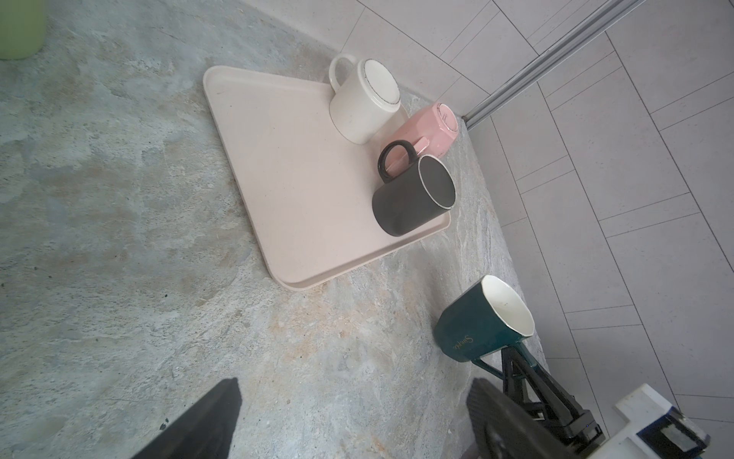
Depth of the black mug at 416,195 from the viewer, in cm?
Roughly 33.6 cm from the viewpoint.
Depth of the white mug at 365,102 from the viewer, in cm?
Roughly 35.9 cm from the viewpoint.
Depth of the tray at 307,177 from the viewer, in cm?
Roughly 34.1 cm from the viewpoint.
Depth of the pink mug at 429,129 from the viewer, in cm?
Roughly 38.1 cm from the viewpoint.
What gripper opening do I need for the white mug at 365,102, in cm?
About 10.2 cm, judging by the image.
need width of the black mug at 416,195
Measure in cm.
Maybe 11.3 cm.
